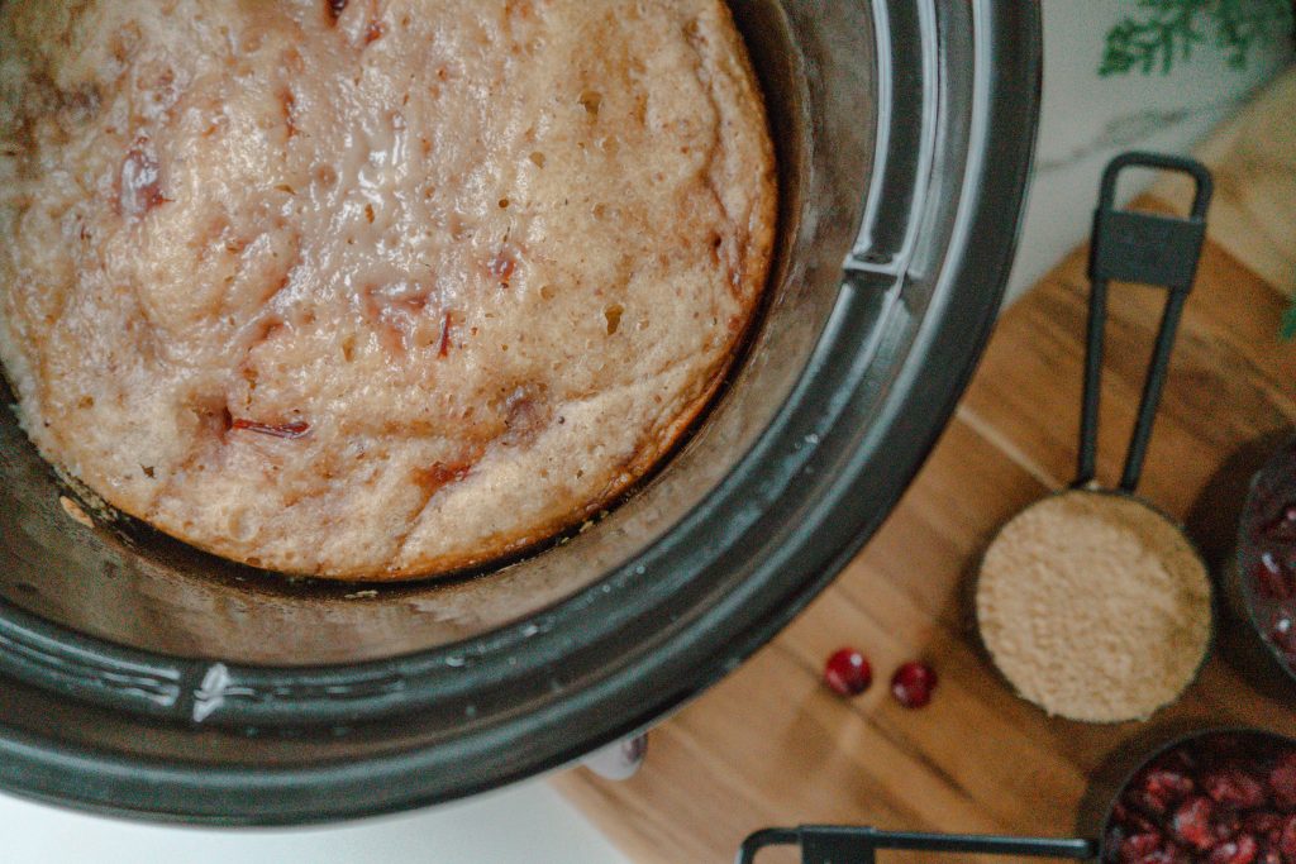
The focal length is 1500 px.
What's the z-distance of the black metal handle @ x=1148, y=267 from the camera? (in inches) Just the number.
16.8
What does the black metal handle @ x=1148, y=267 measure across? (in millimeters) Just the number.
27
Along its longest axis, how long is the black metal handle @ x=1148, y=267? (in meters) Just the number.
0.095
